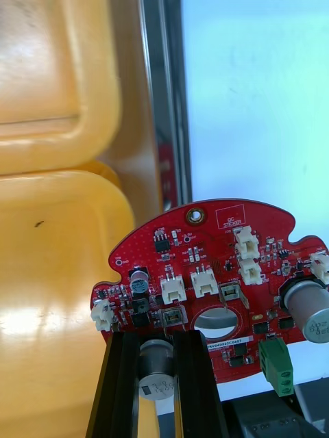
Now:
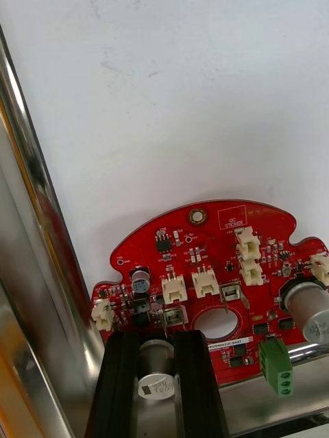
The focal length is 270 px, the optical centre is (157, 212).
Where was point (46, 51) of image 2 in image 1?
[203, 80]
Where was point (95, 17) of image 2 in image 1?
[231, 65]
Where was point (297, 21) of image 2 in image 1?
out of view
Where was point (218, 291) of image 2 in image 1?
moved
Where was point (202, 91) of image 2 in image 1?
[277, 108]
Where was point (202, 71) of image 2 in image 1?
[279, 97]
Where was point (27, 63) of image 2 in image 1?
[192, 85]
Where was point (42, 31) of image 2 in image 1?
[203, 70]
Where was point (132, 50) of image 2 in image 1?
[246, 83]
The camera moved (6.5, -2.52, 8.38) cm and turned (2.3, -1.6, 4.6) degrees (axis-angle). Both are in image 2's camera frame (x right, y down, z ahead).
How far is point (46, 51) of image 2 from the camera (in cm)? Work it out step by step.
In image 1: (203, 80)
Lens distortion: small
With the camera's turn undone = (203, 80) rotated by (-2.3, 1.6, -4.6) degrees = (200, 89)
Disparity in x = 200 − 46 = 154 px
Pixels from centre = 200 − 157 = 43 px
Depth = (focal length × move right − pixels from centre × move ahead) ÷ disparity = (270 × 6.5 − 43 × 8.38) ÷ 154 = (1755 − 360.34) ÷ 154 = 1394.66 ÷ 154 = 9.1 cm
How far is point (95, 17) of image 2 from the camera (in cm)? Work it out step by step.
In image 1: (231, 65)
Lens distortion: too large to triangulate
Estimated depth ≈ 8.9 cm
